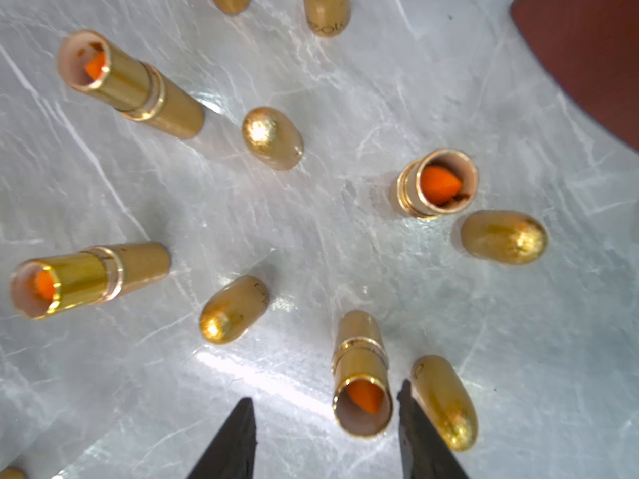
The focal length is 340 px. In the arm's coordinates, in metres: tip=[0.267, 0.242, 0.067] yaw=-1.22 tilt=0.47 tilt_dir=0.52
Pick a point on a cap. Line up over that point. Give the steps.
Cap: at (444, 401)
Going straight down, the gripper lands at: (330, 416)
Error right in the image ≈ 0.037 m
Error up in the image ≈ -0.007 m (measured parallel to the ground, though from here the point appears above the landing spot)
Image right, in the arm's axes = (cos(yaw), sin(yaw)) = (cos(-1.22), sin(-1.22)) = (0.344, -0.939)
Image up, in the arm's axes = (-sin(yaw), cos(yaw)) = (0.939, 0.344)
Move = error right * image right + error up * image up = 0.037 * (0.344, -0.939) + (-0.007) * (0.939, 0.344) = (0.006, -0.037) m
Goal = tip + move = (0.267, 0.242) + (0.006, -0.037) = (0.273, 0.205) m
Distance to move = sqrt(0.006^2 + (-0.037)^2) = 0.037 m
Already lined up (within 0.02 m)? 0.037 >= 0.02, so no
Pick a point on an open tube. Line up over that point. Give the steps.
Open tube: at (362, 372)
Going straight down, the gripper lands at: (330, 416)
Error right in the image ≈ 0.009 m
Error up in the image ≈ 0.012 m
Image right, in the arm's axes = (cos(yaw), sin(yaw)) = (cos(-1.22), sin(-1.22)) = (0.344, -0.939)
Image up, in the arm's axes = (-sin(yaw), cos(yaw)) = (0.939, 0.344)
Move = error right * image right + error up * image up = 0.009 * (0.344, -0.939) + 0.012 * (0.939, 0.344) = (0.014, -0.004) m
Goal = tip + move = (0.267, 0.242) + (0.014, -0.004) = (0.281, 0.238) m
Distance to move = sqrt(0.014^2 + (-0.004)^2) = 0.015 m
Already lined up (within 0.02 m)? 0.015 < 0.02, so yes
